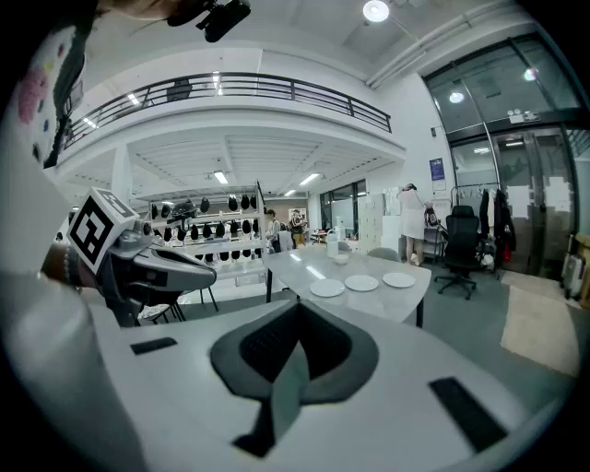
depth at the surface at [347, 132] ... 202 cm.
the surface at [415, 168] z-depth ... 240 cm.
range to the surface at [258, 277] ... 276 cm.
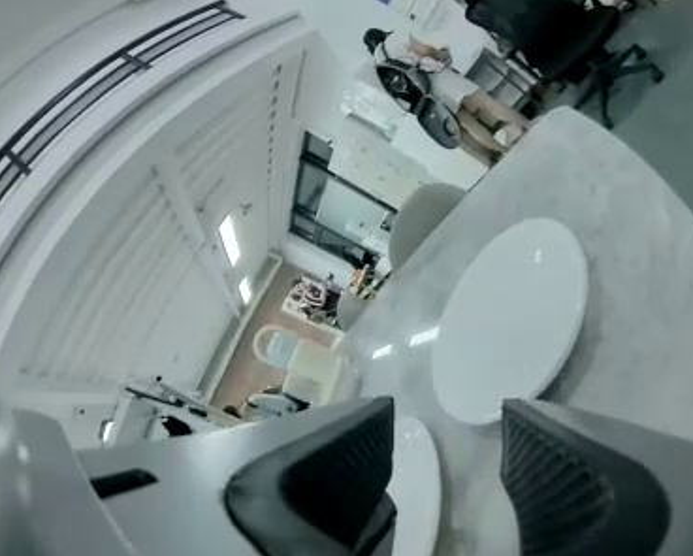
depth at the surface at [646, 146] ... 66 cm.
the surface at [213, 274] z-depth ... 411 cm.
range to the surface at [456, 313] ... 24 cm.
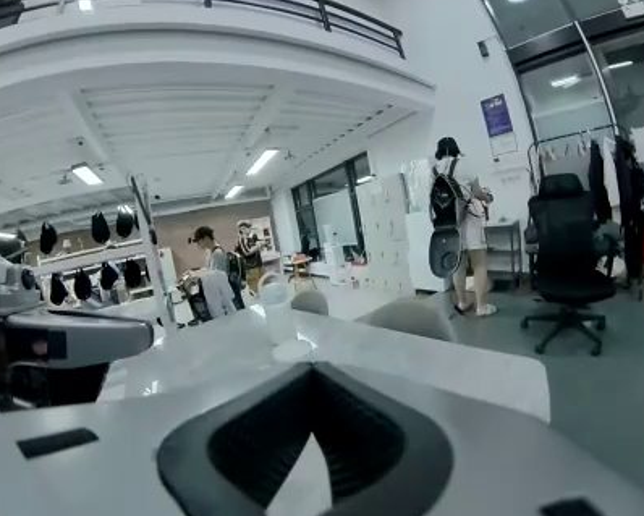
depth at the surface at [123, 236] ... 159 cm.
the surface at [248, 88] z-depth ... 209 cm.
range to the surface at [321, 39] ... 165 cm.
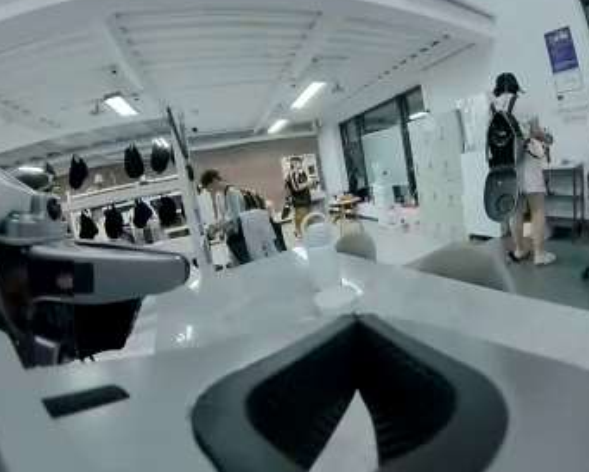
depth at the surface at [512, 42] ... 165 cm.
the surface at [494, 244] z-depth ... 215 cm.
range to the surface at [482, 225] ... 239 cm.
